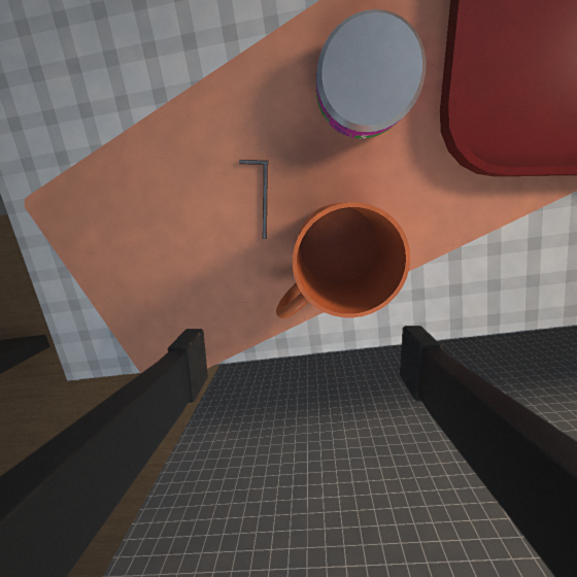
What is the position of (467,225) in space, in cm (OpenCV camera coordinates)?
(17.2, -6.1, 30.4)

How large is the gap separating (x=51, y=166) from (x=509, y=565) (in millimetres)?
646

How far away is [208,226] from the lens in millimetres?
320

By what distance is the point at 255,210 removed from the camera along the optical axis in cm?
31.3

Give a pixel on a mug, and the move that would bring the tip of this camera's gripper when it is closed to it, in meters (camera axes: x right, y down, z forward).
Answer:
(347, 262), offset (0.054, -0.050, 0.197)

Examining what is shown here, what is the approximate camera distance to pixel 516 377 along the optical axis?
2.215 feet

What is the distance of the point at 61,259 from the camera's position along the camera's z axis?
1.110 feet

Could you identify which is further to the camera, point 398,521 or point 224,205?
point 398,521

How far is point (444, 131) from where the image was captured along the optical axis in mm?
278

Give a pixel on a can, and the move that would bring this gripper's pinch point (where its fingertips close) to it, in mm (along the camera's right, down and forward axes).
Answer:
(370, 73), offset (59, -191, 128)

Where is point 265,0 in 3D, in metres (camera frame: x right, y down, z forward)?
(-0.020, -0.244, 0.269)

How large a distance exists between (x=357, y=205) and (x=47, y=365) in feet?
5.084

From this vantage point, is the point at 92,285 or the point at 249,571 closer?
the point at 92,285

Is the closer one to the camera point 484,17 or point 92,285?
point 484,17

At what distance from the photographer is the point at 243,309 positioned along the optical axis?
34.0 cm

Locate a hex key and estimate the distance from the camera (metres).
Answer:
(264, 189), 0.304 metres

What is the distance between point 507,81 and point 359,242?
180 mm

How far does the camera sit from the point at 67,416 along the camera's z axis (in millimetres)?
1363

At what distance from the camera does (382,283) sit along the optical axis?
0.255 meters

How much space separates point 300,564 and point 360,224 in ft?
1.343
